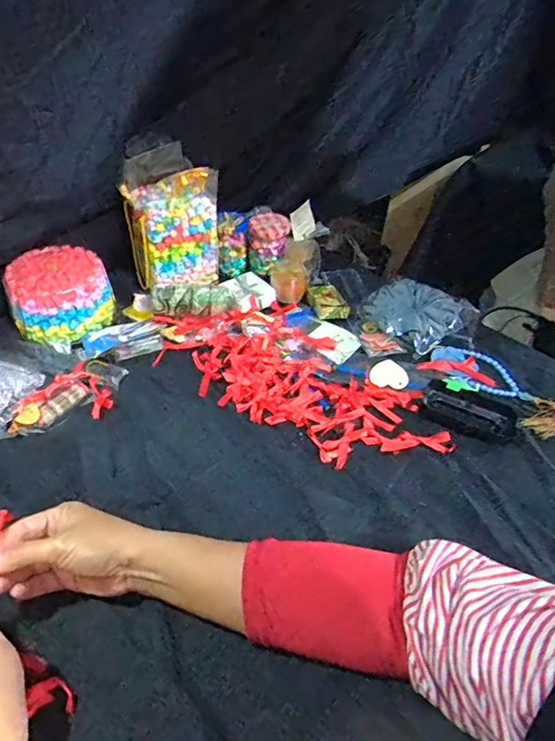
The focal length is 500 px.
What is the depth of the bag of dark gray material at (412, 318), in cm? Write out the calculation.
Opposite edges: (360, 310), (479, 314)
True size ~ 17.1 cm
Size in pixels = sqrt((479 - 360)**2 + (314 - 310)**2) = 119 px
Depth = focal length * true size / size in pixels = 500 * 17.1 / 119 = 71.8 cm
